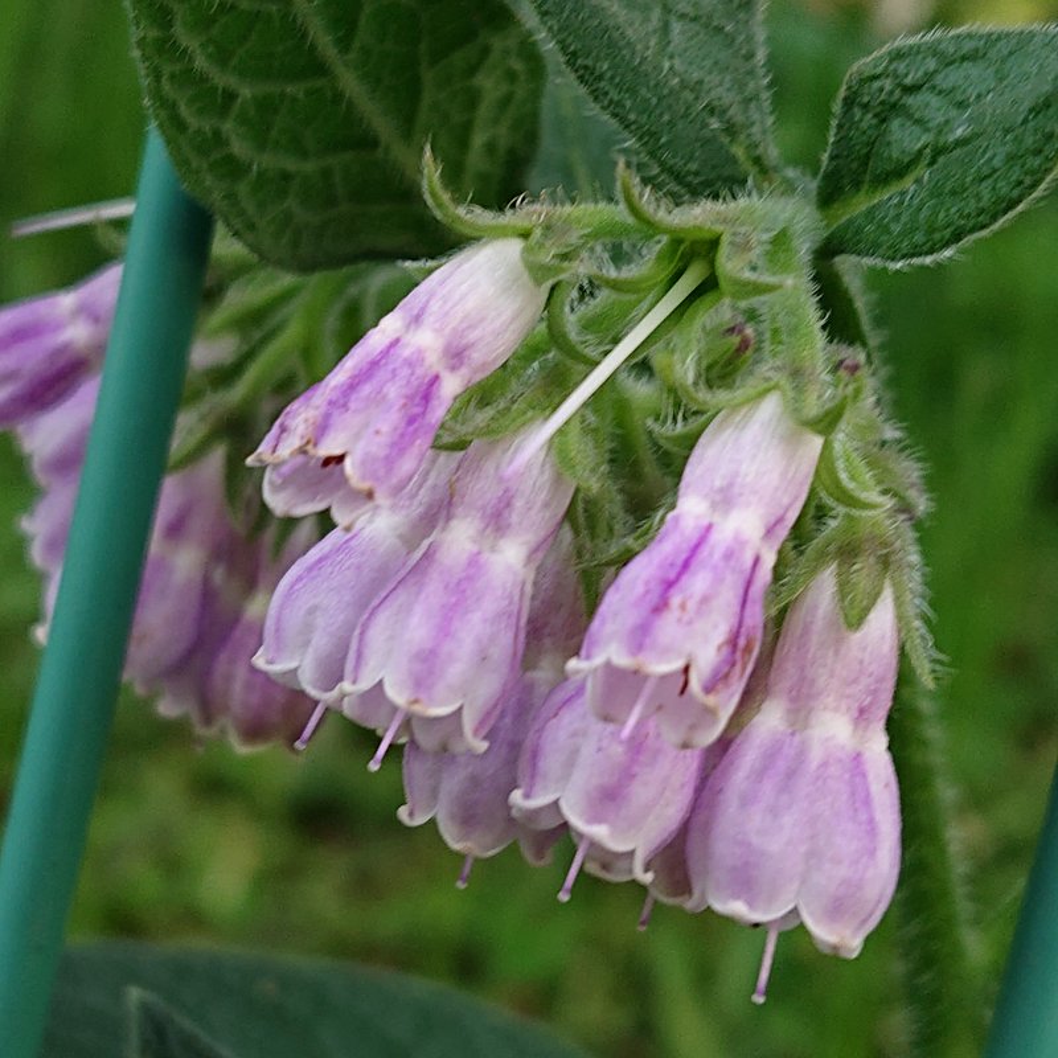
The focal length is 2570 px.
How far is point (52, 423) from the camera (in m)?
0.14
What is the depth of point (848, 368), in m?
0.11
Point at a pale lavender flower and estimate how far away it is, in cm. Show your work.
Position in the image: (808, 783)
Edges: (782, 918), (832, 569)
Span in pixels = √((832 - 782)² + (918 - 569)²) = 353 px
Real span ≈ 1.5 cm
Depth = focal length × real span / span in pixels = 2570 × 1.5 / 353 = 10.9 cm
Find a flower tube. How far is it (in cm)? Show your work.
Position in the image: (701, 579)
Edges: (630, 730), (780, 397)
Span in pixels = √((780 - 630)² + (730 - 397)²) = 365 px
Real span ≈ 1.5 cm
Depth = focal length × real span / span in pixels = 2570 × 1.5 / 365 = 10.6 cm
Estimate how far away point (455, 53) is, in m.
0.13
